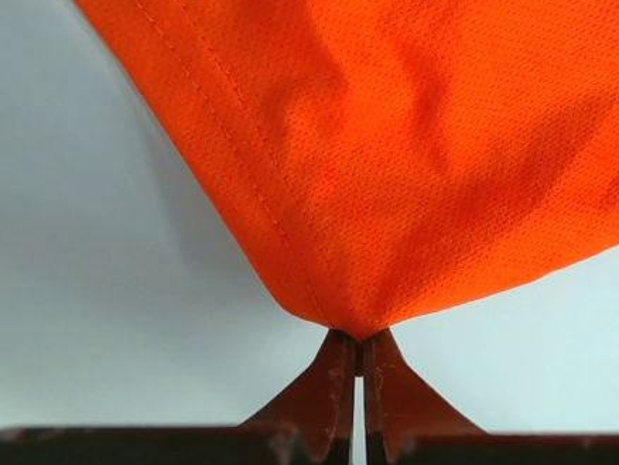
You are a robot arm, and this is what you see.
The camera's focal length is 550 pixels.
The distance between the lens and the spot at (409, 28) is 114 mm.
The distance between the lens and the spot at (564, 225) is 134 mm.
The distance between the lens and the spot at (113, 301) is 152 mm.
